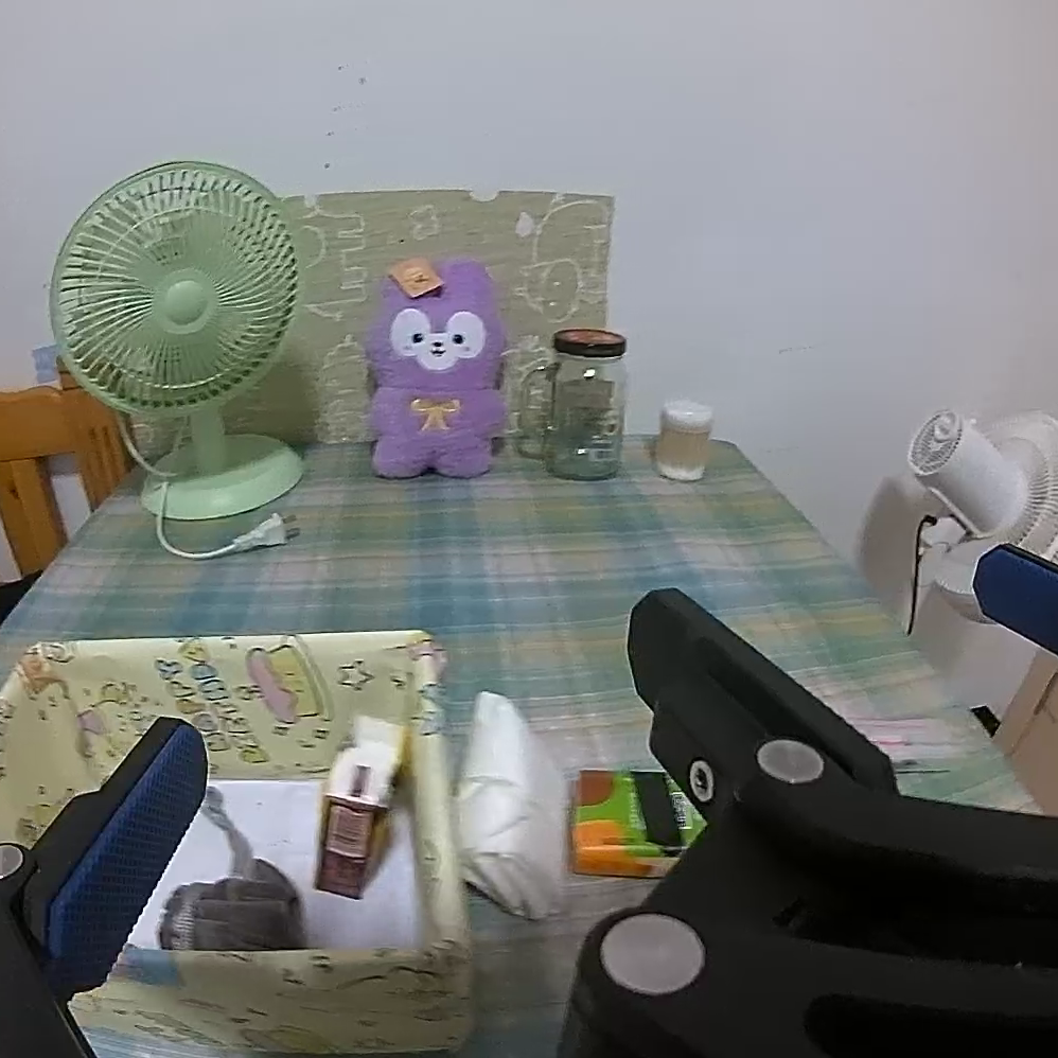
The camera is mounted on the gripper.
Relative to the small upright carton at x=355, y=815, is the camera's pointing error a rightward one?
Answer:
yes
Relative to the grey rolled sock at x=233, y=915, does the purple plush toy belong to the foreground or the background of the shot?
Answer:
the background
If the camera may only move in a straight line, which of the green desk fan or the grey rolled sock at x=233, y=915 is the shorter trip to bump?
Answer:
the grey rolled sock
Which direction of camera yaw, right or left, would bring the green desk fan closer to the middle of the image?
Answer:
left
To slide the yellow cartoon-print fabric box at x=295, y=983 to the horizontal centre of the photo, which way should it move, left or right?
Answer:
right
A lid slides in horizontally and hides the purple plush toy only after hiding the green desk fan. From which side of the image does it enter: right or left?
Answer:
left
